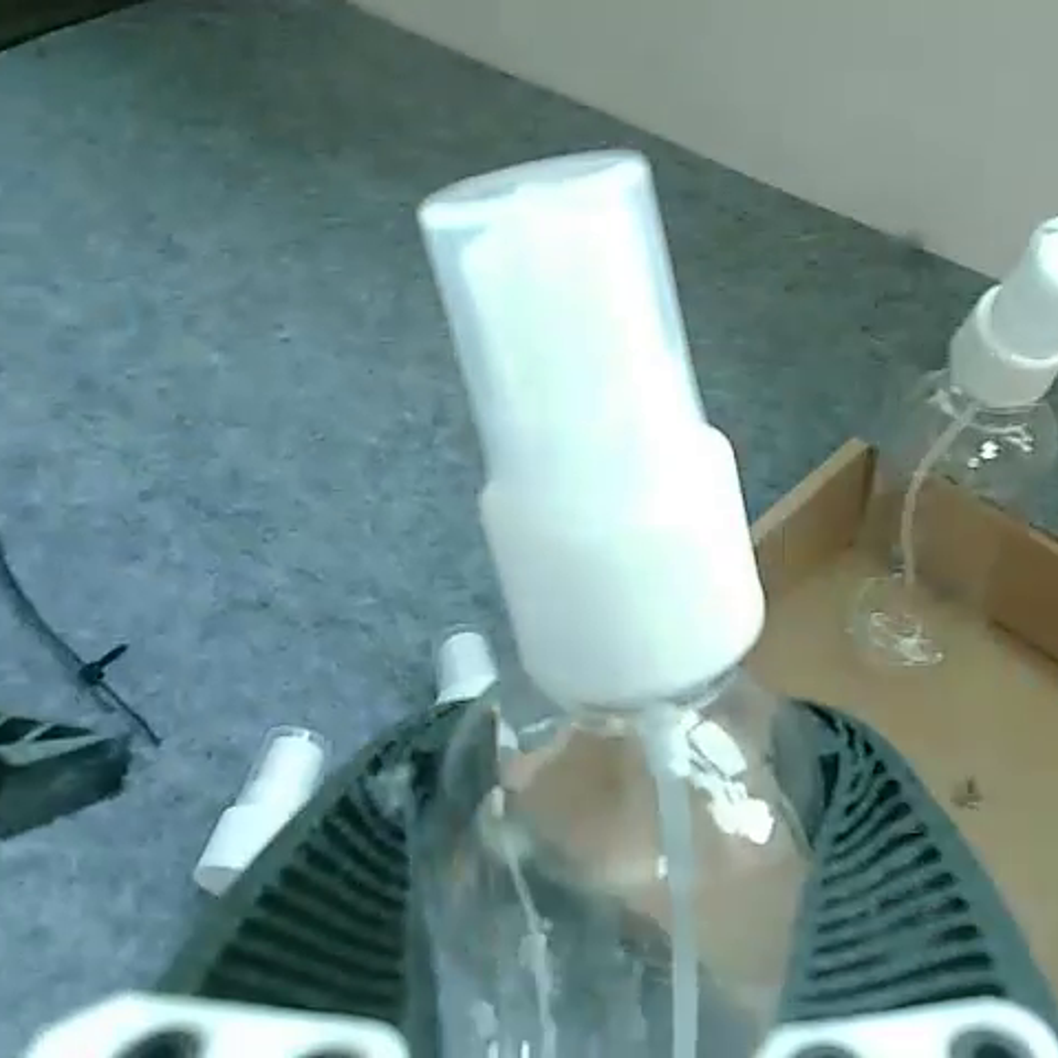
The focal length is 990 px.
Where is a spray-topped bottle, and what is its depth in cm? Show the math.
Location: (977, 428)
Edge pixels: (905, 400), (1046, 472)
Size in the image = sqrt((1046 - 905)^2 + (472 - 400)^2) = 158 px
Physical size ≈ 3.7 cm
Depth = focal length * physical size / size in the image = 990 * 3.7 / 158 = 23.2 cm
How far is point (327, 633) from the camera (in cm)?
30.0
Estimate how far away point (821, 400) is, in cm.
37.4
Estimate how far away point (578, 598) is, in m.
0.086
